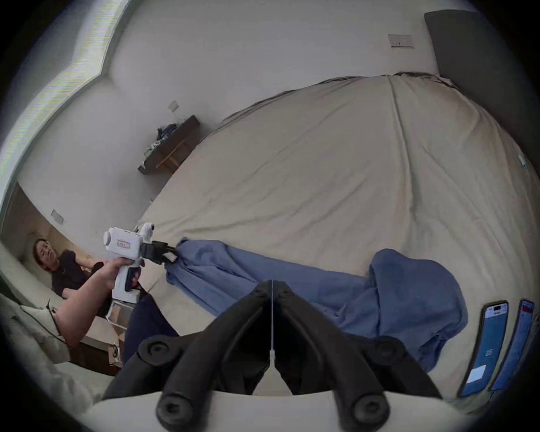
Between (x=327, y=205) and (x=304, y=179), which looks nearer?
(x=327, y=205)

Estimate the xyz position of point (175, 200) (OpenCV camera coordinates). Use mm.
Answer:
(-464, -78, 722)

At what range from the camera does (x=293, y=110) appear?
71.8cm

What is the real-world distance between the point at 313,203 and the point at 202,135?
1919 millimetres

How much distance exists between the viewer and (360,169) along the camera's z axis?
0.314 m

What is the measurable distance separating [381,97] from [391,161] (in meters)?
0.467

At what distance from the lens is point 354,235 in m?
0.245

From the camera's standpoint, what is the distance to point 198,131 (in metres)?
1.648

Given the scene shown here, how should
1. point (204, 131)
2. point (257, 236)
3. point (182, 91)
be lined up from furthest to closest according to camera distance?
1. point (204, 131)
2. point (182, 91)
3. point (257, 236)

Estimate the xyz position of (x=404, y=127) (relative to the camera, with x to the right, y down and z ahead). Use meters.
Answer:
(0.384, -0.254, 0.317)

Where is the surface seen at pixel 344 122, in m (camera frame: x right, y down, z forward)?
(0.249, -0.315, 0.454)

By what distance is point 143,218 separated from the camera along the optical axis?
0.907 meters

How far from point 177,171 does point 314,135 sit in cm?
104.4

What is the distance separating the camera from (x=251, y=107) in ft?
3.958

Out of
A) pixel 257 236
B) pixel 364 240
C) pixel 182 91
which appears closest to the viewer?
pixel 364 240

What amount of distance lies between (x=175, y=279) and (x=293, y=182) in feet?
1.304

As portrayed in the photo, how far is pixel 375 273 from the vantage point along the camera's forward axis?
0.606 feet

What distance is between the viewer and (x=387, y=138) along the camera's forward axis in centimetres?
32.5

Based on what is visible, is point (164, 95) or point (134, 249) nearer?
point (134, 249)

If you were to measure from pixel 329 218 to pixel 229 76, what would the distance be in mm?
1477

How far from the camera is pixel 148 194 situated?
6.244 ft

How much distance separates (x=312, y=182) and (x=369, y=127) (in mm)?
273

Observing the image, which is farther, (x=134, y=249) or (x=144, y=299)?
(x=144, y=299)
